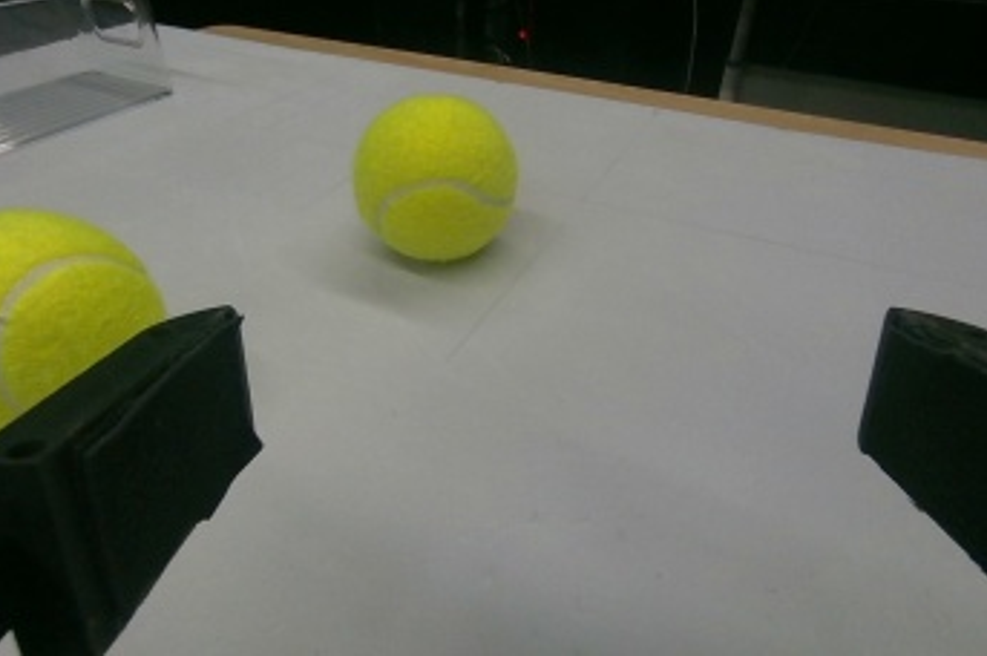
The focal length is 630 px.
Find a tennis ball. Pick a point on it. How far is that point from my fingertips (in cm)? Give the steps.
Where the fingertips would meet: pixel (551, 358), depth ≈ 11.2 cm
Tennis ball: pixel (433, 156), depth ≈ 22.4 cm
Ahead = object depth - fingertip depth = 22.4 - 11.2 = 11.2 cm
Right of the fingertips ≈ -3.3 cm
Down from the fingertips ≈ -6.4 cm
Straight-line distance = sqrt(ahead^2 + right^2 + down^2) = sqrt(11.2^2 + (-3.3)^2 + (-6.4)^2) = 13.3 cm
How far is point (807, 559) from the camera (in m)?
0.16
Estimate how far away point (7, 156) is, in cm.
34.5
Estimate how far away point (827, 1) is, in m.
1.34
